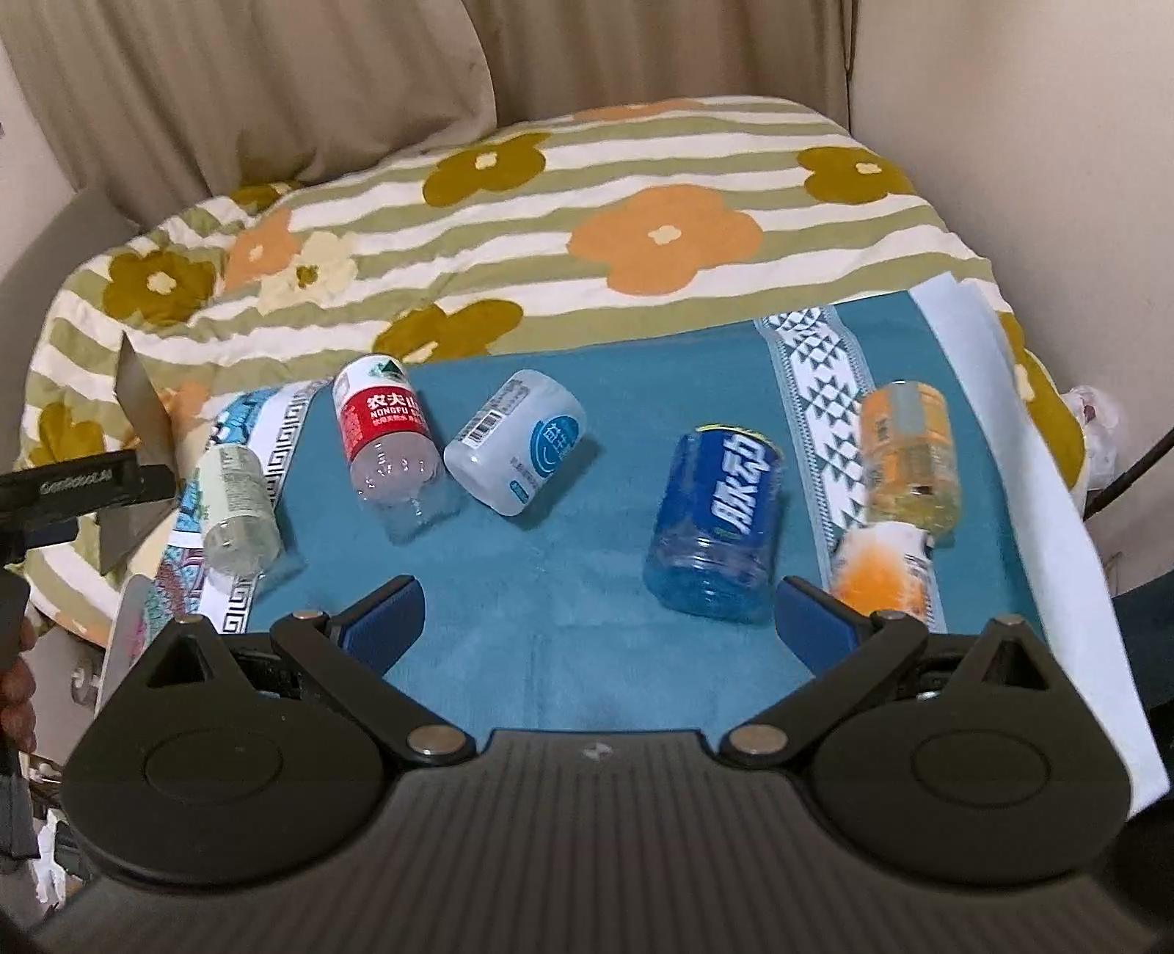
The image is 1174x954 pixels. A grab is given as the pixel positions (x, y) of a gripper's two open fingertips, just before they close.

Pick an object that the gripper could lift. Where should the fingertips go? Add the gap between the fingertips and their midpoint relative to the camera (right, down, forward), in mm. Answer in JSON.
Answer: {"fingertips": [[643, 512], [792, 538]], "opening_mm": 82, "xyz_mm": [65, 40, 286]}

